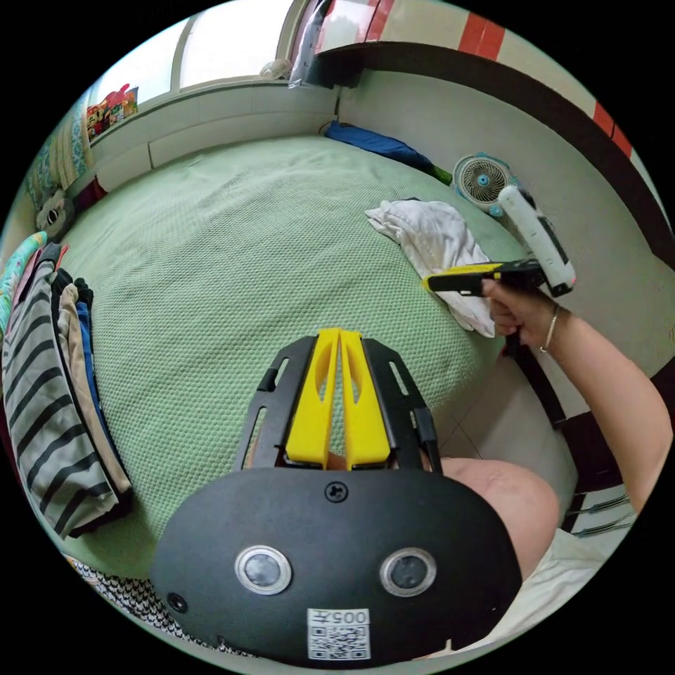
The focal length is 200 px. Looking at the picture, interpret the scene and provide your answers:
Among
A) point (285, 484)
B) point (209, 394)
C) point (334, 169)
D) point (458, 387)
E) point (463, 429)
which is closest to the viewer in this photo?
point (285, 484)

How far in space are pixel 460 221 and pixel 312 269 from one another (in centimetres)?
45.4

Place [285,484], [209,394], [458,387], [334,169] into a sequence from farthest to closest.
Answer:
[334,169], [458,387], [209,394], [285,484]

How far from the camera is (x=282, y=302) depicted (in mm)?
289

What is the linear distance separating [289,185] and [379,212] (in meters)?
0.29

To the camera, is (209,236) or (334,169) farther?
(334,169)

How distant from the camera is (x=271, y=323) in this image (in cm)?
27.4

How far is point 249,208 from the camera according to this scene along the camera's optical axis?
381mm

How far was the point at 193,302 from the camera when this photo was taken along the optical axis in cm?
26.3

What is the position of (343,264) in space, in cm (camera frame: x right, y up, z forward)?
(0.7, 14.0, 33.4)

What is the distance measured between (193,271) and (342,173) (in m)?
0.61

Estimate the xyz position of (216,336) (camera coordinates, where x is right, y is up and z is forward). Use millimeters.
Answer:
(-176, 11, 252)

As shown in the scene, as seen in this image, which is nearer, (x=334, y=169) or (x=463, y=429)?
(x=334, y=169)

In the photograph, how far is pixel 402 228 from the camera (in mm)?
352

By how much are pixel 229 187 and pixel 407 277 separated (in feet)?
1.93

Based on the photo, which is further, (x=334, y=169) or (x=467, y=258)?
(x=334, y=169)

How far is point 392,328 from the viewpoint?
0.29 metres

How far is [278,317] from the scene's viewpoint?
0.915 ft

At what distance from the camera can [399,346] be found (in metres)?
0.28

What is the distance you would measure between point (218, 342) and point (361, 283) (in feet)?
0.80

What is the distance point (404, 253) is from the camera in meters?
0.37

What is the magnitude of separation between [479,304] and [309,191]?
50.4 cm

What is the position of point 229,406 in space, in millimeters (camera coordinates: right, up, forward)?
(-138, -79, 218)
